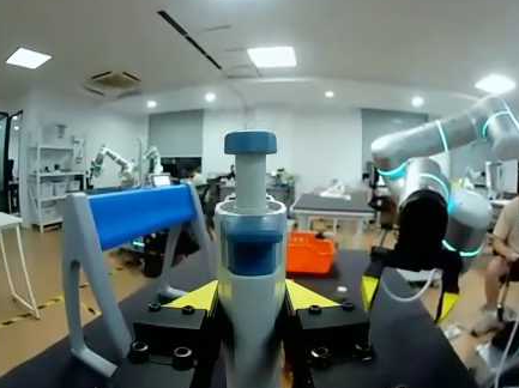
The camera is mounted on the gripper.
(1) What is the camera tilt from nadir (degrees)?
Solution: 84 deg
